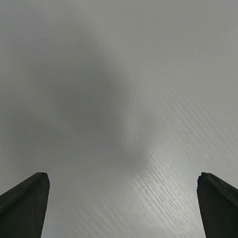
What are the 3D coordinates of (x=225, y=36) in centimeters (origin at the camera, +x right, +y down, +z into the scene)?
(10.1, -7.7, 28.9)

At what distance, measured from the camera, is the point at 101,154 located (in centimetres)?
28.3

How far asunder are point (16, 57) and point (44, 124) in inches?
2.56

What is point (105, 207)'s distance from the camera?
0.929 ft

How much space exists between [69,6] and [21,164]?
0.150 metres

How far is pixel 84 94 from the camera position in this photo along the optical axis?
0.282 m

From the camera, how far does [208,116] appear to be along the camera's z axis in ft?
0.945

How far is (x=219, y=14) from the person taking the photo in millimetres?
288

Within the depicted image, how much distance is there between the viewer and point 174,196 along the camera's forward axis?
287 millimetres

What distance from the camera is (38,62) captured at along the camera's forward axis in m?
0.280

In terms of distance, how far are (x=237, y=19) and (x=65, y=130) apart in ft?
0.629

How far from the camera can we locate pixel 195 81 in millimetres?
287

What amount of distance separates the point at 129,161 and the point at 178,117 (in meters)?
0.062

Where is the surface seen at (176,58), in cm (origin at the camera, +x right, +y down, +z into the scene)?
(5.4, -5.6, 28.6)
